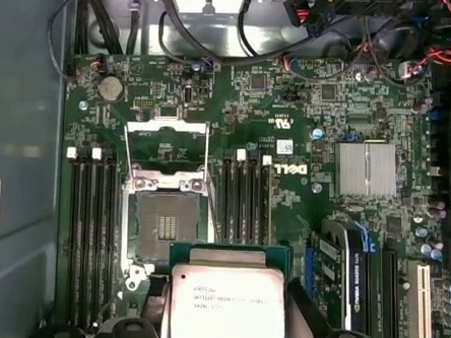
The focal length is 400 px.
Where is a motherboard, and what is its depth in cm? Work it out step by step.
Pixel: (308, 161)
Opposite edges: (61, 193), (443, 208)
Span in pixels = √((443 − 61)² + (208 − 193)²) = 382 px
Actual span ≈ 30.6 cm
Distance = focal length × actual span ÷ span in pixels = 400 × 30.6 ÷ 382 = 32.0 cm
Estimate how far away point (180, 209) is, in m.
0.33
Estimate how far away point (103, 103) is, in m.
0.34
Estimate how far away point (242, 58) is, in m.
0.33
